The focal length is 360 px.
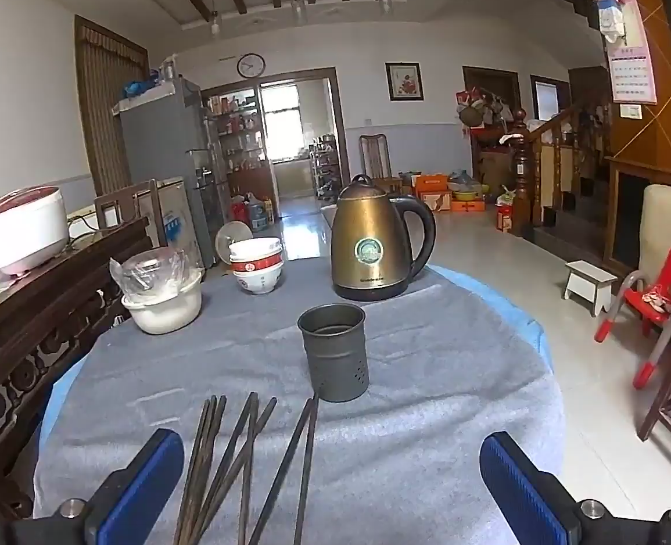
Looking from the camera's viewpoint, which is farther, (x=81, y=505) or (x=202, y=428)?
(x=202, y=428)

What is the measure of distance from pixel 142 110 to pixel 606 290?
367.0 cm

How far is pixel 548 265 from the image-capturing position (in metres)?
2.345

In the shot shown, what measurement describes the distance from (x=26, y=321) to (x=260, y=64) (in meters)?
4.691

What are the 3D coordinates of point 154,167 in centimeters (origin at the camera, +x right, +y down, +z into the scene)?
(-157.9, -98.2, 278.9)

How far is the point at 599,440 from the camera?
864mm

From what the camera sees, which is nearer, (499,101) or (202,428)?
(202,428)

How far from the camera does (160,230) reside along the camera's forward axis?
1678 millimetres

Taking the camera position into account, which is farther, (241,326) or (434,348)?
(241,326)

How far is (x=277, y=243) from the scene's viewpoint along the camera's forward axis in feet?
2.565

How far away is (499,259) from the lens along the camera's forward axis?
2.559m

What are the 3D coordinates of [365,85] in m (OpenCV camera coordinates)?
(0.403, -2.571, 4.383)

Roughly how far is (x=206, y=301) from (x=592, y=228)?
2.789m

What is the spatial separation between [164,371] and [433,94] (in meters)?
5.061

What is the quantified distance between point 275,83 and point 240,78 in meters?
0.473

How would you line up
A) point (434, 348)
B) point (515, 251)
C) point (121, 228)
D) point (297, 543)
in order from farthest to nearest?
1. point (515, 251)
2. point (121, 228)
3. point (434, 348)
4. point (297, 543)

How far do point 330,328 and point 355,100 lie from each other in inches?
184.48

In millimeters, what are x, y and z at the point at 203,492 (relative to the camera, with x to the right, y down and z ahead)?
(-137, 220, 296)

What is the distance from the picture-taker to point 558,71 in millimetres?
4287

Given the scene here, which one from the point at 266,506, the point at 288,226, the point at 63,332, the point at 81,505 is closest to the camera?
the point at 81,505

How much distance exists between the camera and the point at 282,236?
4.026 meters

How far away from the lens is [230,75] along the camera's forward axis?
4147mm

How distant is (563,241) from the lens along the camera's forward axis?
7.992 feet
